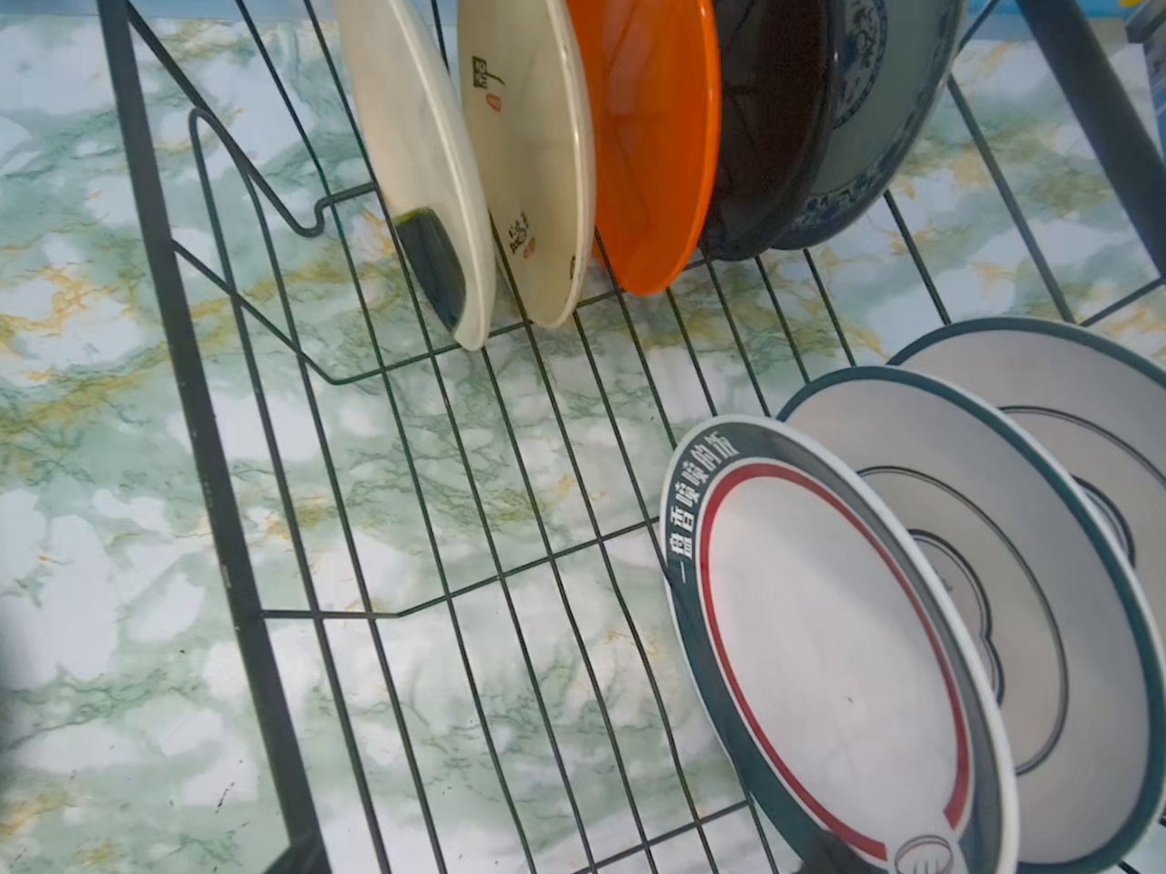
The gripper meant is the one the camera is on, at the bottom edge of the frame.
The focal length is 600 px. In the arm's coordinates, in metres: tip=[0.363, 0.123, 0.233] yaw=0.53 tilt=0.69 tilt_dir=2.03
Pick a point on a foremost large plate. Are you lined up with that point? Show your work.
Foremost large plate: at (988, 502)
Going straight down, the gripper lands at: (526, 733)
Gap right in the image ≈ 0.144 m
Gap up in the image ≈ 0.079 m
Image right, in the arm's axes = (cos(yaw), sin(yaw)) = (cos(0.53), sin(0.53)) = (0.863, 0.506)
Image up, in the arm's axes = (-sin(yaw), cos(yaw)) = (-0.506, 0.863)
Move = gap right * image right + gap up * image up = 0.144 * (0.863, 0.506) + 0.079 * (-0.506, 0.863) = (0.084, 0.141) m
Target = tip + move = (0.363, 0.123) + (0.084, 0.141) = (0.447, 0.264) m
Length of the move = sqrt(0.084^2 + 0.141^2) = 0.164 m
Lined up (within 0.02 m)? 0.164 >= 0.02, so no
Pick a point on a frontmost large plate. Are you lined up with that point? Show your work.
Frontmost large plate: at (825, 641)
Going straight down, the gripper lands at: (526, 733)
Gap right in the image ≈ 0.111 m
Gap up in the image ≈ 0.041 m
Image right, in the arm's axes = (cos(yaw), sin(yaw)) = (cos(0.53), sin(0.53)) = (0.863, 0.506)
Image up, in the arm's axes = (-sin(yaw), cos(yaw)) = (-0.506, 0.863)
Move = gap right * image right + gap up * image up = 0.111 * (0.863, 0.506) + 0.041 * (-0.506, 0.863) = (0.075, 0.092) m
Target = tip + move = (0.363, 0.123) + (0.075, 0.092) = (0.438, 0.215) m
Length of the move = sqrt(0.075^2 + 0.092^2) = 0.119 m
Lined up (within 0.02 m)? 0.119 >= 0.02, so no
